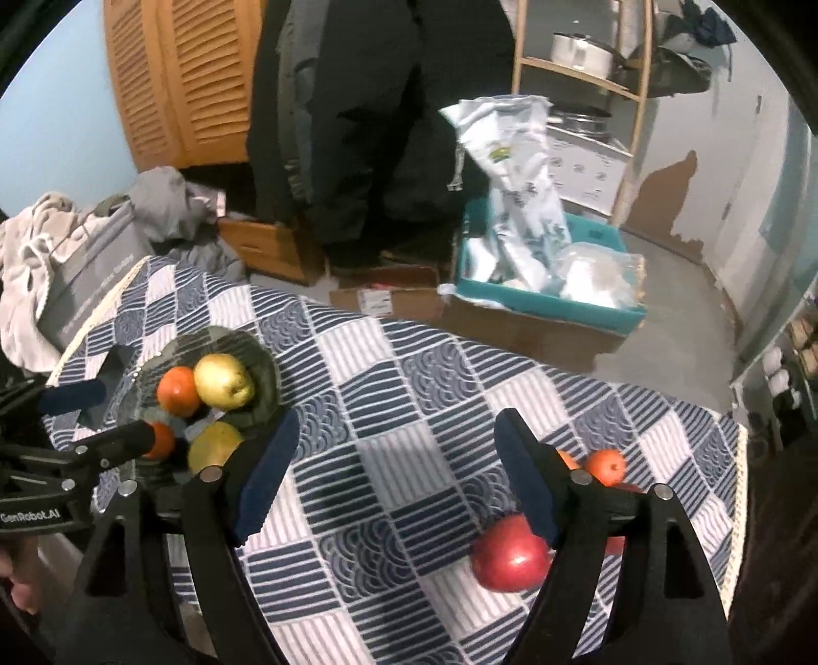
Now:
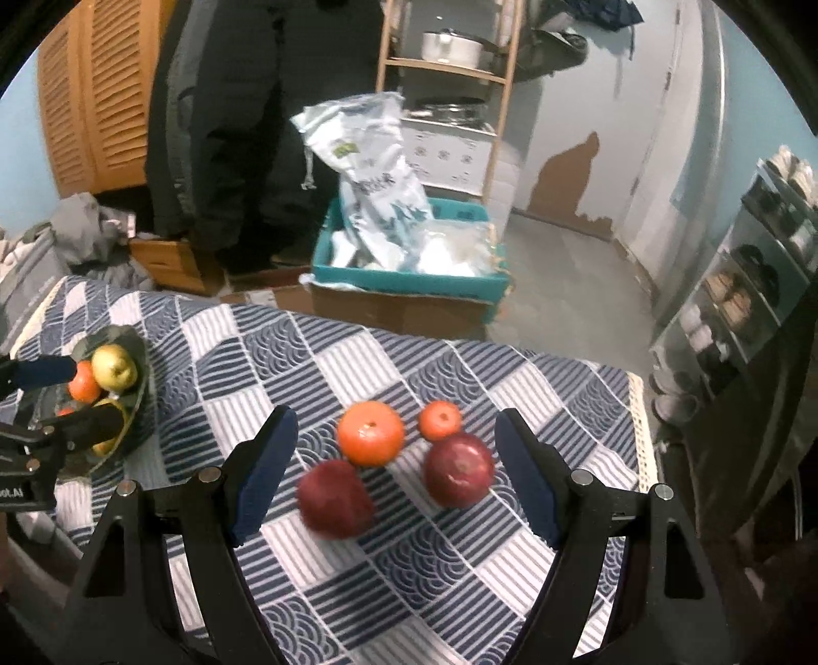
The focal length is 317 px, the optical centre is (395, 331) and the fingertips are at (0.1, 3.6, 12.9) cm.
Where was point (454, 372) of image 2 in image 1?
[614, 417]
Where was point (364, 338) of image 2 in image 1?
[537, 375]
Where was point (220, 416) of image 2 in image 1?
[377, 457]
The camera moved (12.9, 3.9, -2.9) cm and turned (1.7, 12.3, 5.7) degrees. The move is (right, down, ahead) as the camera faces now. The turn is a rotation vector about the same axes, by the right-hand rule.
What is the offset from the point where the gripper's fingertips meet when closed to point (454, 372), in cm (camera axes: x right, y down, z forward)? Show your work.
In image 1: (614, 417)
Lens distortion: too large to triangulate
Depth ≈ 37.3 cm
Right of the camera = (x − centre x) × depth ÷ focal length = (454 − 395) × 37.3 ÷ 317 = 6.9 cm
Down from the camera = (y − centre y) × depth ÷ focal length = (372 − 331) × 37.3 ÷ 317 = 4.8 cm
From the fingertips = (right, down, depth) − fingertips = (6.9, 4.8, 37.3) − (0.1, 3.6, 12.9) = (6.8, 1.2, 24.4) cm
Would closing now pinch that exact spot? no
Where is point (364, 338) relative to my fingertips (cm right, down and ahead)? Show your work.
In image 1: (537, 375)
Lens distortion: too large to triangulate
Depth ≈ 38.2 cm
Right of the camera = (x − centre x) × depth ÷ focal length = (364 − 395) × 38.2 ÷ 317 = -3.7 cm
Down from the camera = (y − centre y) × depth ÷ focal length = (338 − 331) × 38.2 ÷ 317 = 0.8 cm
From the fingertips = (right, down, depth) − fingertips = (-3.7, 0.8, 38.2) − (0.1, 3.6, 12.9) = (-3.8, -2.8, 25.3) cm
Would closing now pinch that exact spot? no
